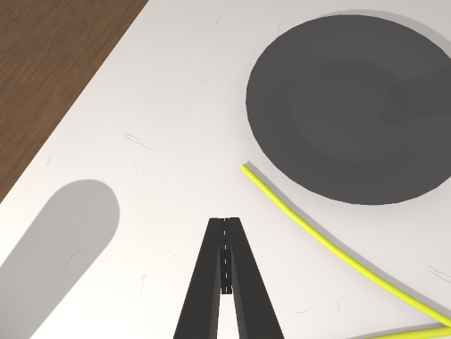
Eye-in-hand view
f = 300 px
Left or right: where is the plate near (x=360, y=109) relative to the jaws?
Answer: Right, that's it.
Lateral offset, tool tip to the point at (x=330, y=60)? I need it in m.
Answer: 0.109 m right, roughly.
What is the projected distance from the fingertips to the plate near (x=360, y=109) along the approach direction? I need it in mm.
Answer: 168 mm along the approach axis.
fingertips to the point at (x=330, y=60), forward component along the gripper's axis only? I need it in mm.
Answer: Close to 205 mm.
